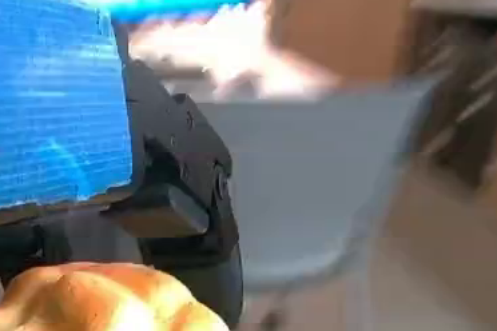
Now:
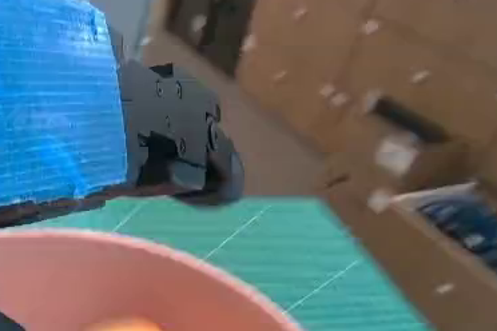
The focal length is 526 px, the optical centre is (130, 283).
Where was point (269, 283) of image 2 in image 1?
out of view
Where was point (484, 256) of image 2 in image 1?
out of view
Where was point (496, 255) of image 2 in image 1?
out of view
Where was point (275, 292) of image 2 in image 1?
out of view
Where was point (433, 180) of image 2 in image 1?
out of view
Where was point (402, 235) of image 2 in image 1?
out of view
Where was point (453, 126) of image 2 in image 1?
out of view
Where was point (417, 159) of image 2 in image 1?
out of view
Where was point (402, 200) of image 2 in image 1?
out of view
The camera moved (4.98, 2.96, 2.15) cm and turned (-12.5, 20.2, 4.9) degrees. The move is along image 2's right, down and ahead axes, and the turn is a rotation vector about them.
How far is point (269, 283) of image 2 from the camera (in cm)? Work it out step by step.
Same point in image 1: out of view, so can't triangulate
Estimated depth ≈ 38.3 cm
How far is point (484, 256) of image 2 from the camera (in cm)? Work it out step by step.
Same point in image 1: out of view, so can't triangulate
Estimated depth ≈ 126.0 cm
